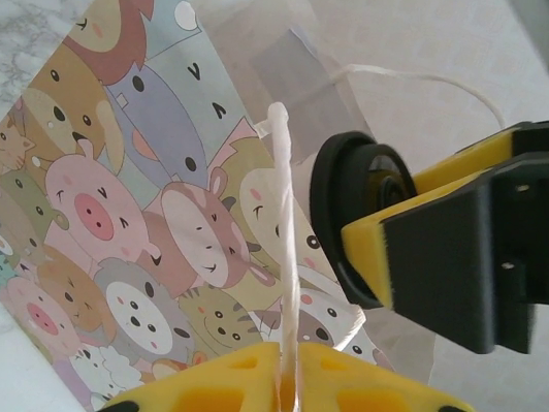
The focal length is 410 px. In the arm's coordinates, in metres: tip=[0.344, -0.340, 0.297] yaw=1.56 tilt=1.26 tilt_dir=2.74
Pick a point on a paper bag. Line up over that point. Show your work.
Paper bag: at (112, 228)
Spot straight below the gripper: left of the picture
Error right in the picture ≈ -0.002 m
Error up in the picture ≈ 0.085 m
Picture right, in the arm's axes = (cos(yaw), sin(yaw)) = (cos(1.56), sin(1.56)) = (0.011, 1.000)
Picture up, in the arm's axes = (-sin(yaw), cos(yaw)) = (-1.000, 0.011)
Move = error right × picture right + error up × picture up = -0.002 × (0.011, 1.000) + 0.085 × (-1.000, 0.011) = (-0.085, -0.001) m
Target = tip + move = (0.344, -0.340) + (-0.085, -0.001) = (0.259, -0.341) m
Length of the move = √((-0.085)² + (-0.001)²) = 0.085 m
Lined up to begin with (within 0.02 m)? 0.085 ≥ 0.02, so no
